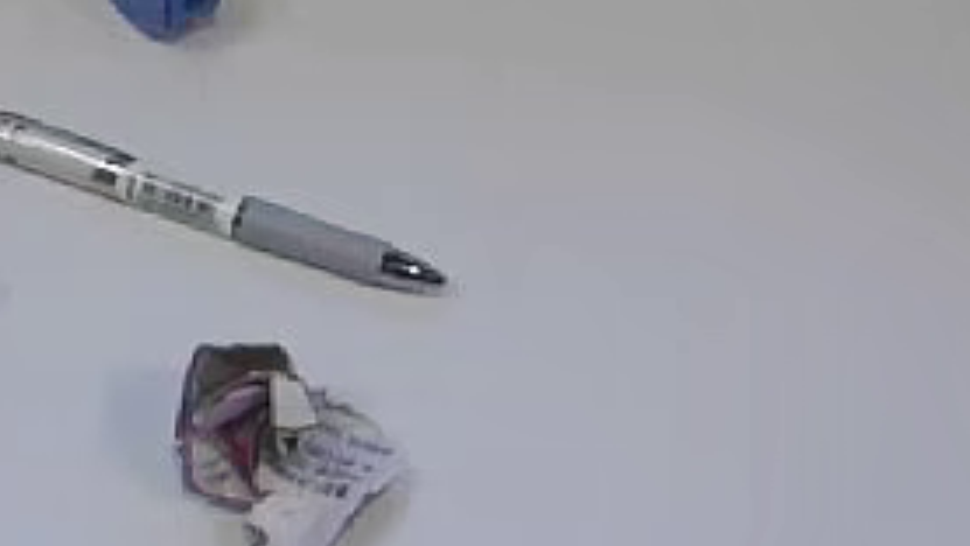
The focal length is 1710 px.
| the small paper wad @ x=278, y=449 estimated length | 5 centimetres. |
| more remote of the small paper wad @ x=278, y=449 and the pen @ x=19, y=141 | The pen. |
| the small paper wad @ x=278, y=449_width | 3 centimetres. |
